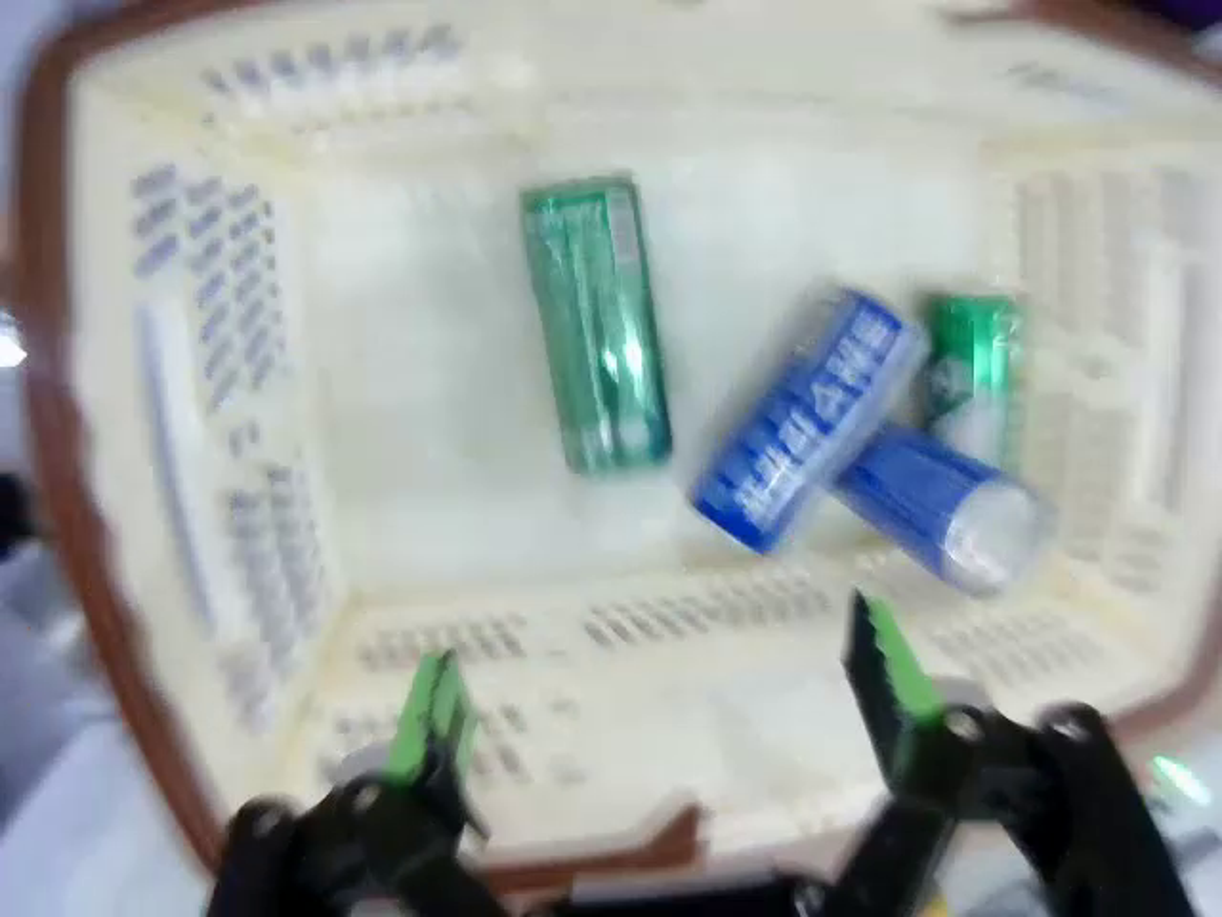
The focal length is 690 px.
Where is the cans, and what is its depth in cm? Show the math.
Location: (802, 442)
Edge pixels: (731, 534), (887, 305)
Span in the image = √((887 − 731)² + (534 − 305)²) = 277 px
Real span ≈ 12.9 cm
Depth = focal length × real span ÷ span in the image = 690 × 12.9 ÷ 277 = 32.1 cm
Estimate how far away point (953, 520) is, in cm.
24.7
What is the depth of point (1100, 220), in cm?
24.8
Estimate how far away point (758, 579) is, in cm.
36.6
